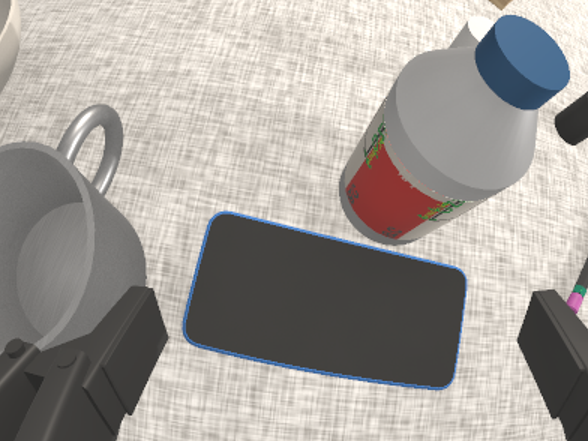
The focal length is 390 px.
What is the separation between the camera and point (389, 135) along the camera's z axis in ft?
0.469

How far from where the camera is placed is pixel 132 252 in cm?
17.8

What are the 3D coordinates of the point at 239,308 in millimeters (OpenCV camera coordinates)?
(-28, 44, 193)

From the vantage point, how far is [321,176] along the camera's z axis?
22.6 centimetres

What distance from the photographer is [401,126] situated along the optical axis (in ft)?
0.433

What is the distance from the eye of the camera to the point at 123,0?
249 millimetres

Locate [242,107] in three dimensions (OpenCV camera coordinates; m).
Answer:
(-0.033, -0.069, 0.233)

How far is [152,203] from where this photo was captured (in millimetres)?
211

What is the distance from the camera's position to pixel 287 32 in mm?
254

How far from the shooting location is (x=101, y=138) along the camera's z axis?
0.715 ft

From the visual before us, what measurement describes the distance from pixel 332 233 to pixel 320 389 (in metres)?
0.086

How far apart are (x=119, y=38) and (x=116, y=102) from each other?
0.185 ft

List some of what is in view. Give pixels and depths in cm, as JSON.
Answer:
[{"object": "phone", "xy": [324, 305], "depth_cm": 19.8}, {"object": "cylinder", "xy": [584, 117], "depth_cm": 23.1}, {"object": "bottle", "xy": [452, 132], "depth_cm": 11.9}, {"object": "mug", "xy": [35, 243], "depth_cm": 19.3}]
